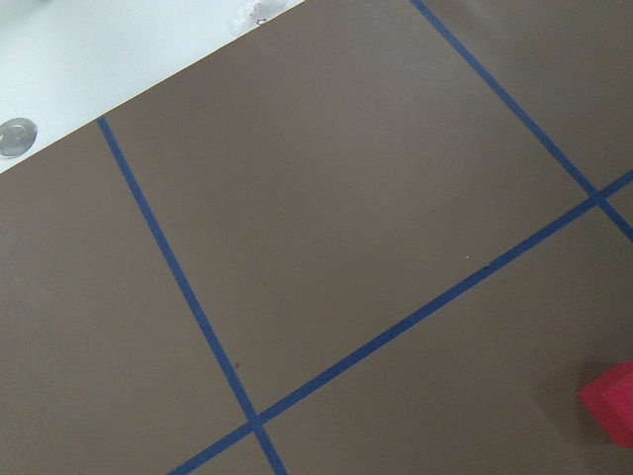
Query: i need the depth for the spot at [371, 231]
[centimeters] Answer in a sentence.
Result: The distance between the lens and the spot at [371, 231] is 47.8 cm.
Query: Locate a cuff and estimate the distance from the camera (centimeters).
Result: I can't answer that: there isn't a cuff in the photo.
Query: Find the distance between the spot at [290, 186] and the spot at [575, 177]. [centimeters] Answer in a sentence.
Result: distance from the spot at [290, 186] to the spot at [575, 177] is roughly 29.7 cm
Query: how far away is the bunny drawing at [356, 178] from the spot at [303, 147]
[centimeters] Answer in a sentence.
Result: I can't tell, because I don't see any bunny drawing.
